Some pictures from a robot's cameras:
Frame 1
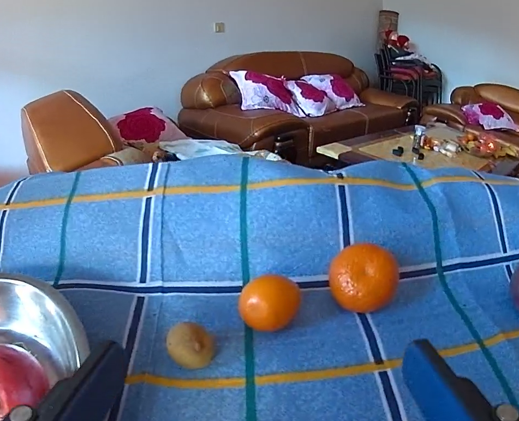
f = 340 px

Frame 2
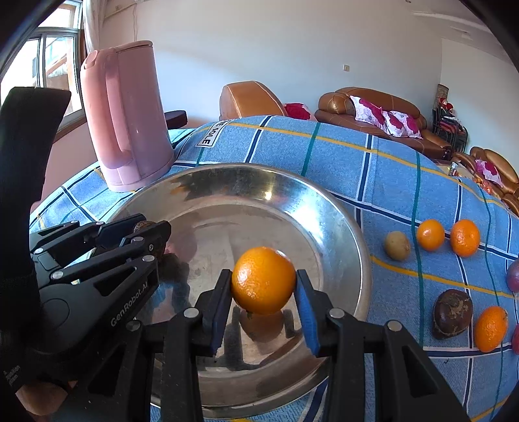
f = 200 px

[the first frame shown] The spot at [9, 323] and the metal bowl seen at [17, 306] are 20 mm apart.
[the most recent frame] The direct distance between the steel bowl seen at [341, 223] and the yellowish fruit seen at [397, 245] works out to 64 mm.
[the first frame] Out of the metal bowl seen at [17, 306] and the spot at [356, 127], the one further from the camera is the spot at [356, 127].
